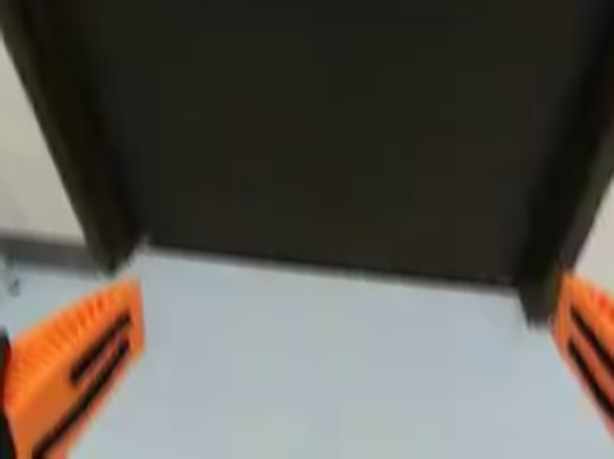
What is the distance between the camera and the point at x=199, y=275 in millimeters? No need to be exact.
1229
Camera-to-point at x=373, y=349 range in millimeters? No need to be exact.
1087
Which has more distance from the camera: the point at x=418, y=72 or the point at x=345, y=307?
point at x=345, y=307
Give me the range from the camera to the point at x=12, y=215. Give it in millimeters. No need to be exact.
1186
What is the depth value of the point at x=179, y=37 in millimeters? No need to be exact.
889
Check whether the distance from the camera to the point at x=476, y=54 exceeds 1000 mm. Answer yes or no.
No.
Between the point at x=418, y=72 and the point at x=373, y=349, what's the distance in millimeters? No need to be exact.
538
